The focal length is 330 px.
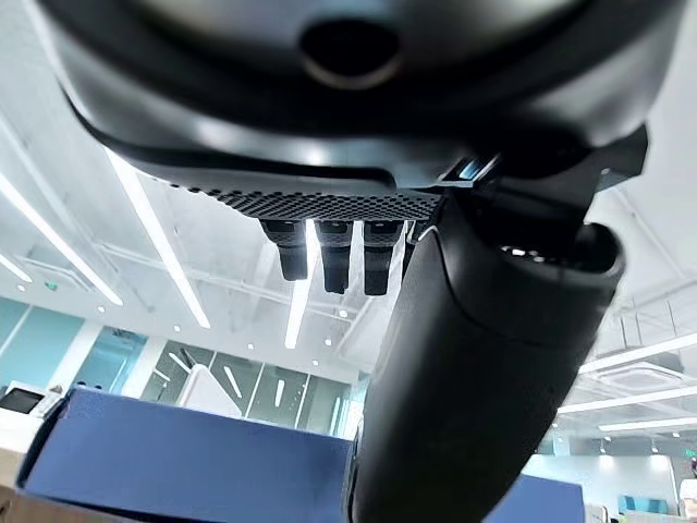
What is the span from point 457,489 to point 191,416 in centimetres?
11.0

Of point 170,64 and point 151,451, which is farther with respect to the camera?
point 151,451

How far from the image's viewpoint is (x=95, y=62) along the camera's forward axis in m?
0.043

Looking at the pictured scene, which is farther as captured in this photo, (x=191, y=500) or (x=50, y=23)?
(x=191, y=500)

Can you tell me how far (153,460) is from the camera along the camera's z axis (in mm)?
122

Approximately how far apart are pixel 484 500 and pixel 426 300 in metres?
0.046

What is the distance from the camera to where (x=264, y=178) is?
64mm

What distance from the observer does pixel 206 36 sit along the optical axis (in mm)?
42

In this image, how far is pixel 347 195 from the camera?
7.1cm

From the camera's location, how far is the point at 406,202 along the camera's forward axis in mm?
82

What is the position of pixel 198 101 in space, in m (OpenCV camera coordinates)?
(-0.023, -0.024, 0.046)

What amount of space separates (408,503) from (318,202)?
0.073 metres

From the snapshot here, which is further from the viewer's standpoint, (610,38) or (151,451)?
(151,451)

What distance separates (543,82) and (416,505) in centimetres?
8.3

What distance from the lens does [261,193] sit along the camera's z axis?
0.242 feet

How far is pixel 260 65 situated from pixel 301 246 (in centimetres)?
10.4

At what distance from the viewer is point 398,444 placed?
2.74 inches

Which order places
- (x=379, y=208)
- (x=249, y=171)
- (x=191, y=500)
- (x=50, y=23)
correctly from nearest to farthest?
(x=50, y=23) < (x=249, y=171) < (x=379, y=208) < (x=191, y=500)

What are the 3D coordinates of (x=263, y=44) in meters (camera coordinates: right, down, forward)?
(-0.013, -0.029, 0.042)

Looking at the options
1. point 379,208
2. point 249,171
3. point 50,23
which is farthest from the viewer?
point 379,208

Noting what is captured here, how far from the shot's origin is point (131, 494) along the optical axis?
0.115 meters

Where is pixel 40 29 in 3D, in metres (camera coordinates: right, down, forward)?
(-0.041, -0.031, 0.041)
